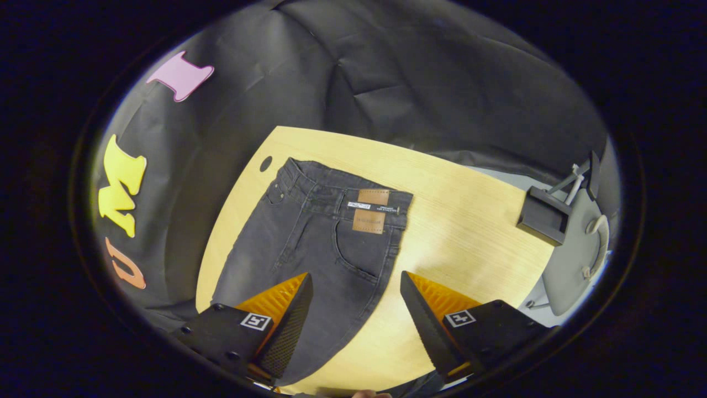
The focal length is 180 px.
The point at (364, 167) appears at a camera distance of 10.6 inches.
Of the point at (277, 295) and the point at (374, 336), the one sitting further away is the point at (374, 336).
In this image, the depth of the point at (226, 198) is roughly 20.4 inches.
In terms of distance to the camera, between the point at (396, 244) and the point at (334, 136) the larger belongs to the point at (334, 136).
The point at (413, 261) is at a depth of 7.2 inches.
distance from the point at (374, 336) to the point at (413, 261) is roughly 4.9 inches
